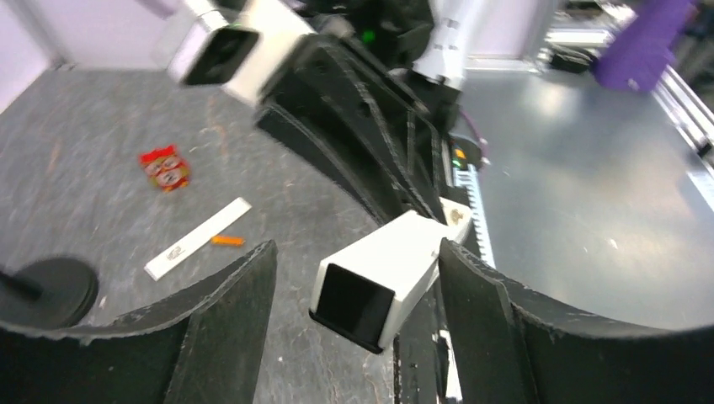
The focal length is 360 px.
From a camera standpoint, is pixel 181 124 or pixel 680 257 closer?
pixel 680 257

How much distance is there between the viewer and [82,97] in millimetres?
686

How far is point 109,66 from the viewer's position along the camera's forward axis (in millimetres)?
752

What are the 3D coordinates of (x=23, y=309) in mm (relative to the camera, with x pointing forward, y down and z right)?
(412, 123, -388)

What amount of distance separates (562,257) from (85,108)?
837 millimetres

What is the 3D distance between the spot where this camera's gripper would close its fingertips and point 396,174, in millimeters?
69

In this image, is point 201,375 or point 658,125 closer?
point 201,375

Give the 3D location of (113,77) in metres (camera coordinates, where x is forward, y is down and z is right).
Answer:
(0.726, -0.252, -0.504)

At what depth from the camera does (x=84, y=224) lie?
0.506m

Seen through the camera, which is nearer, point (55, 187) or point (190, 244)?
point (190, 244)

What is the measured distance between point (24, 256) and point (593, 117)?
91.3 centimetres

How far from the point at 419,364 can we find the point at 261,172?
36.1 cm

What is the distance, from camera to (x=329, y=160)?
0.215 metres

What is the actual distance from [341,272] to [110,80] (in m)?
0.825

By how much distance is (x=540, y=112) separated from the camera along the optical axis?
2.173 ft

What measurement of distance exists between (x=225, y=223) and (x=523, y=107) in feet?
1.830

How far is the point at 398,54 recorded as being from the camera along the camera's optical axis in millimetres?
314

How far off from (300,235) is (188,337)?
1.411 feet

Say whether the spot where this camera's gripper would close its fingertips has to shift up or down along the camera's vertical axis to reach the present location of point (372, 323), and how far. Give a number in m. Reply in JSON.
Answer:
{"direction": "down", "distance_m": 0.020}

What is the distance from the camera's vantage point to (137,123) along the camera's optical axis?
0.639 m

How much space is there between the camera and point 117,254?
47.7cm

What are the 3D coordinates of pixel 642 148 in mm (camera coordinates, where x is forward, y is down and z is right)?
(606, -91, 473)

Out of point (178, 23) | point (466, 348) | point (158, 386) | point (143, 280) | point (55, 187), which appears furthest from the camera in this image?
point (55, 187)

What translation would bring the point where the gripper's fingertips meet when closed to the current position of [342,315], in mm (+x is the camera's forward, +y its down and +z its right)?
(-28, 18, -5)

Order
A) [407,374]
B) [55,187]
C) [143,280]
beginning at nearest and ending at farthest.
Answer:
[407,374] < [143,280] < [55,187]

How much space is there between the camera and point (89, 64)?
812 mm

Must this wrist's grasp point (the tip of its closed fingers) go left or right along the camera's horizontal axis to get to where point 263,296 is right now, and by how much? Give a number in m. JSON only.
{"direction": "left", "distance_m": 0.032}
